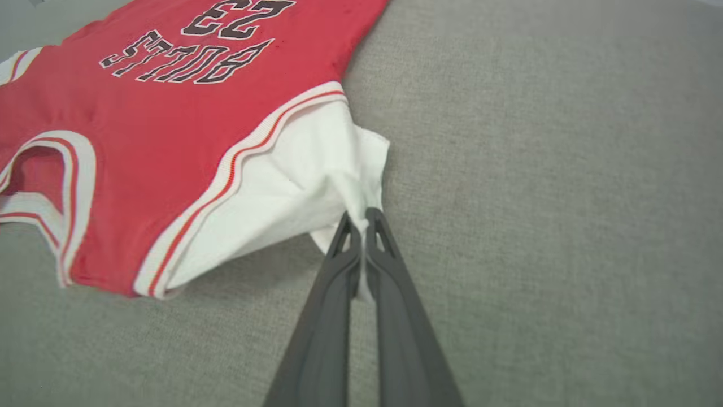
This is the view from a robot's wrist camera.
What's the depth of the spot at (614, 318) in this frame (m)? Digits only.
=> 0.125
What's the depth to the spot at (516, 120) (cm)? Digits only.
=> 17.9
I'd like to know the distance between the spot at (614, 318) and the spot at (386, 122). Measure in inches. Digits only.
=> 6.3
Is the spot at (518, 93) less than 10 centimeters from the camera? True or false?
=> false
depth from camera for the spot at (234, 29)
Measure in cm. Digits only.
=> 25.7
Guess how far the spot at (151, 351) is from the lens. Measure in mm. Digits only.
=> 144
